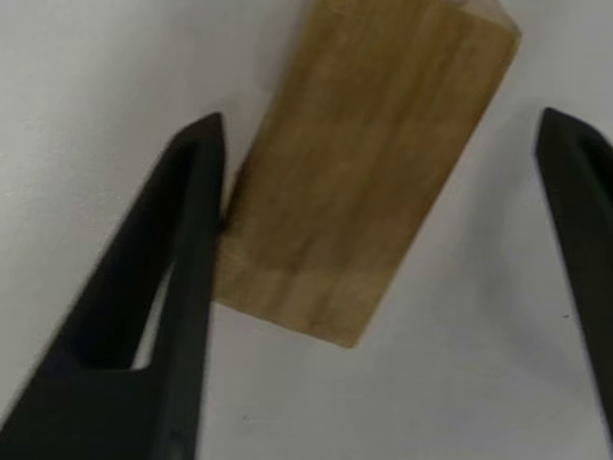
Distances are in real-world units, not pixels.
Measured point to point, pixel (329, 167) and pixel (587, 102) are 54 millimeters apart.
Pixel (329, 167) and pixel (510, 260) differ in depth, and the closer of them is pixel (329, 167).
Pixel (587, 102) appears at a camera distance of 133 millimeters.
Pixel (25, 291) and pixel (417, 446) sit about 96 millimeters from each other.
